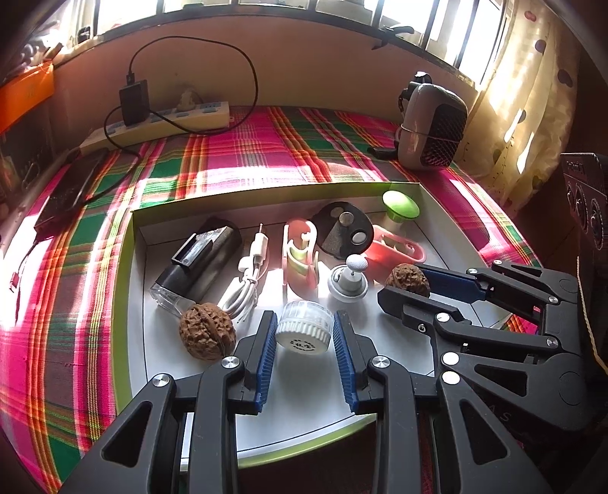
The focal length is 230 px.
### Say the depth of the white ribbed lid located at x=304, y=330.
Roughly 10.3 centimeters from the viewpoint.

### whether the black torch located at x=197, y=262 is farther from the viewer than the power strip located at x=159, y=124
No.

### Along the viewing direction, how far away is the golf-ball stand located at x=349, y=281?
I'd say 13.5 centimeters.

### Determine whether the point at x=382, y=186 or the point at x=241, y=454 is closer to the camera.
The point at x=241, y=454 is closest.

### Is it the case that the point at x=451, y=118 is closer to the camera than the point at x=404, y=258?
No.

